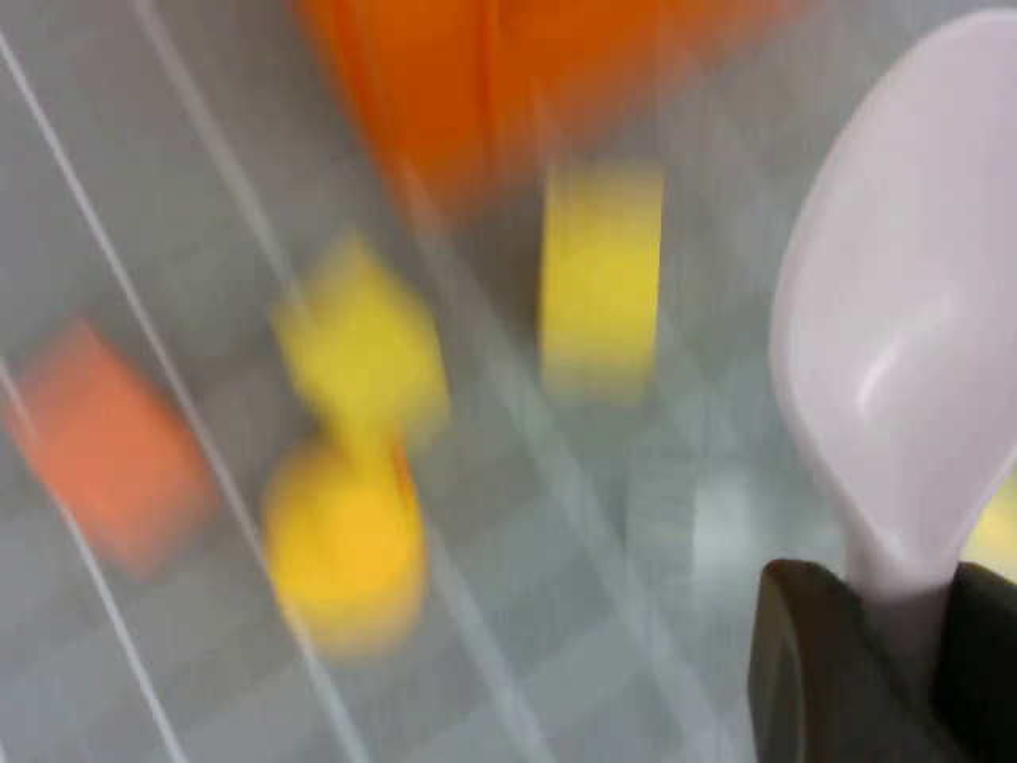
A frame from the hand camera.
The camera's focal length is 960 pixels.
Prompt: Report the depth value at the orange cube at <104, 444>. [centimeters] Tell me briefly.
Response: Looking through the camera, the orange cube at <104, 444> is about 30.1 centimeters away.

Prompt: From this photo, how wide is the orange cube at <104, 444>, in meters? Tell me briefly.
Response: A grasp on the orange cube at <104, 444> requires a jaw opening of about 0.043 meters.

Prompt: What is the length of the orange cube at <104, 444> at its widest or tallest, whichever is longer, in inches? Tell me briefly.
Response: The length of the orange cube at <104, 444> is about 3.3 inches.

